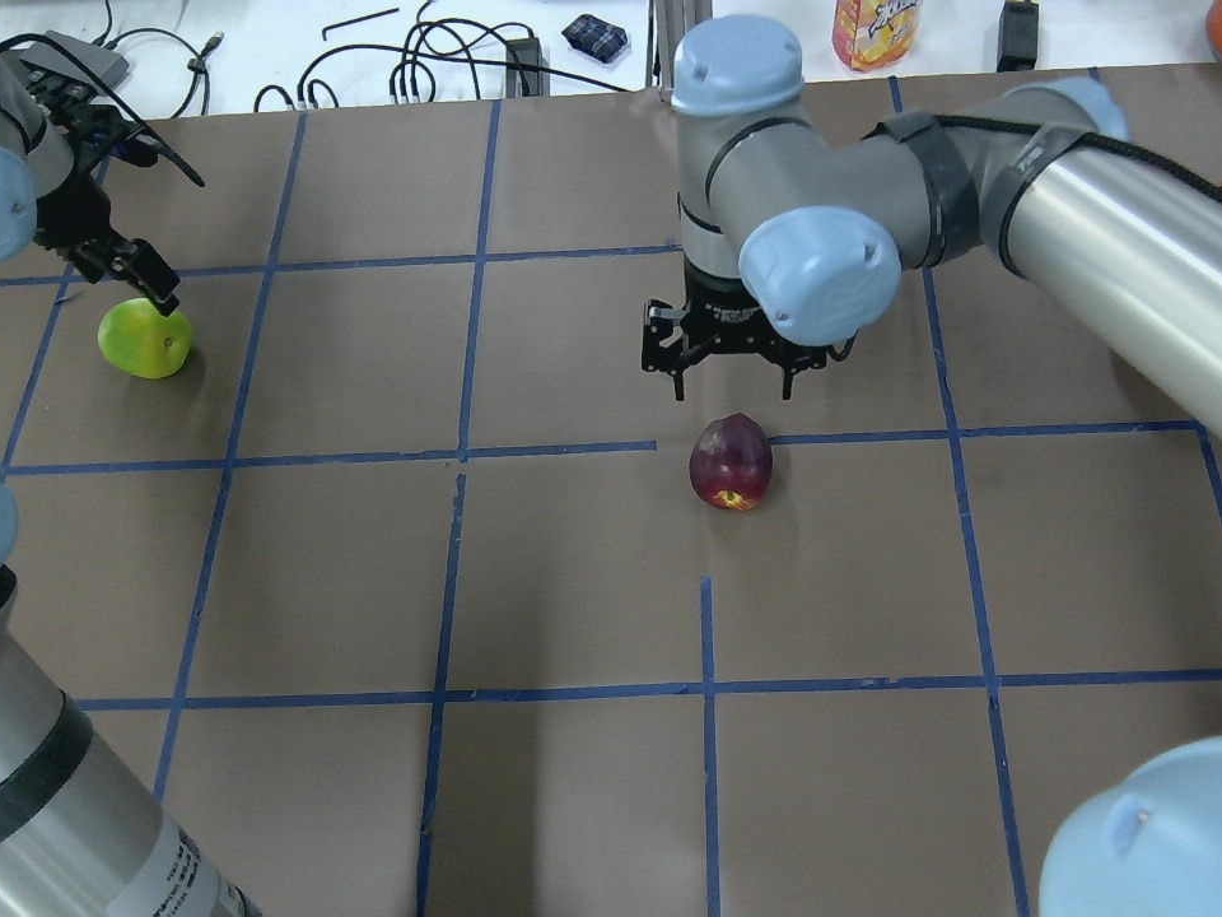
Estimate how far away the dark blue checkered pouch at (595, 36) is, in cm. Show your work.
Physical size ≈ 8.8 cm
Edges: (568, 21), (622, 52)
Size in the image = sqrt((622 - 568)^2 + (52 - 21)^2) = 62 px
Focal length ≈ 890 px
Depth = focal length * physical size / size in the image = 890 * 8.8 / 62 = 126.3 cm
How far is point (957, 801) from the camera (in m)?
0.740
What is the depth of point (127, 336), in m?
0.896
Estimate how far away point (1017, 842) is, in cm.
72.1
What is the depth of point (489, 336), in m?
0.948
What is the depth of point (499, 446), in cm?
90.0
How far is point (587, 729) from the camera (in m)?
0.776
